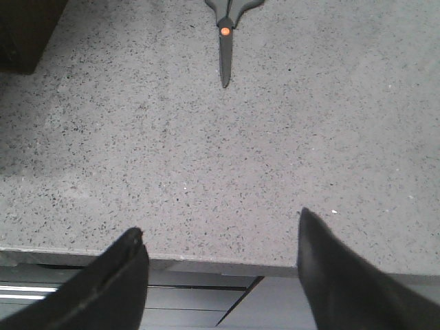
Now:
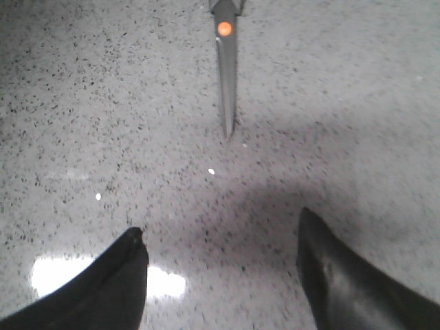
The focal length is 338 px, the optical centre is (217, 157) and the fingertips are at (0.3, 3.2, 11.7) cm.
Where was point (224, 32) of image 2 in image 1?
[225, 33]
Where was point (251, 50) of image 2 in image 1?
[241, 46]
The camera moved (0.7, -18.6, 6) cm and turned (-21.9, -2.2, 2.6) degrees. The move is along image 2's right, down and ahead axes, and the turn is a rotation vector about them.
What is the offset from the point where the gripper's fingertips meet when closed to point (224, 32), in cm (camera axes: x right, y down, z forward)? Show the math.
In image 1: (225, 33)
Lens distortion: small
With the camera's turn undone = (225, 33) rotated by (21.9, 2.2, -2.6) degrees = (231, -149)
Shift in y = -149 - 32 = -181 px
Pixels from centre = -149 - 157 = -306 px
Depth = (focal length * move down - pixels from centre * move ahead) / shift = (338 * (-18.6) - (-306) * 6) / (-181) = (-6286.8 - (-1836)) / (-181) = -4450.8 / (-181) = 24.6 cm
Right of the camera = (x - centre x) * depth / focal length = (224 - 217) * 24.6 / 338 = 0.5 cm
Down from the camera = (y - centre y) * depth / focal length = (32 - 157) * 24.6 / 338 = -9.1 cm
Offset = (right, down, depth) - fingertips = (0.5, -9.1, 24.6) - (0.3, 3.2, 11.7) = (0.2, -12.3, 12.9) cm
Would closing now pinch that exact spot? no
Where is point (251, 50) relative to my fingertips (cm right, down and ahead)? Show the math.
In image 1: (241, 46)
Lens distortion: small
With the camera's turn undone = (241, 46) rotated by (21.9, 2.2, -2.6) degrees = (252, -130)
Shift in y = -130 - 50 = -180 px
Pixels from centre = -130 - 157 = -287 px
Depth = (focal length * move down - pixels from centre * move ahead) / shift = (338 * (-18.6) - (-287) * 6) / (-180) = (-6286.8 - (-1722)) / (-180) = -4564.8 / (-180) = 25.4 cm
Right of the camera = (x - centre x) * depth / focal length = (251 - 217) * 25.4 / 338 = 2.6 cm
Down from the camera = (y - centre y) * depth / focal length = (50 - 157) * 25.4 / 338 = -8.0 cm
Offset = (right, down, depth) - fingertips = (2.6, -8.0, 25.4) - (0.3, 3.2, 11.7) = (2.3, -11.2, 13.7) cm
Would closing now pinch that exact spot? no
